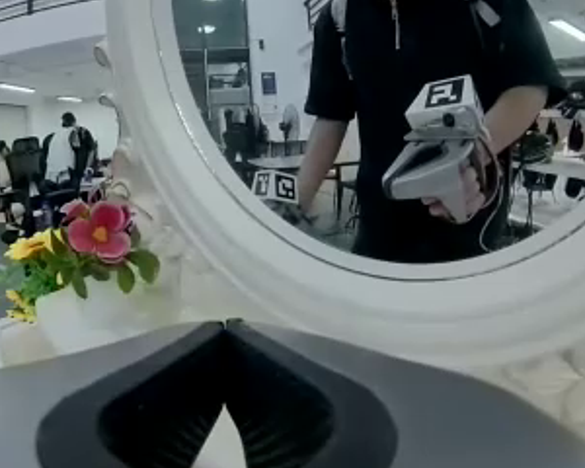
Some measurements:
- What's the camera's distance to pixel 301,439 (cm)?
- 7.5 cm
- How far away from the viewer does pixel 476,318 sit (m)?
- 0.175 m
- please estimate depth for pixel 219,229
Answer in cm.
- 24.2 cm
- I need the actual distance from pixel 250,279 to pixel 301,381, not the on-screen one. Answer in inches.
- 6.7 in
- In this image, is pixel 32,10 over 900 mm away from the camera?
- yes
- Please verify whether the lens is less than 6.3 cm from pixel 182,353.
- no
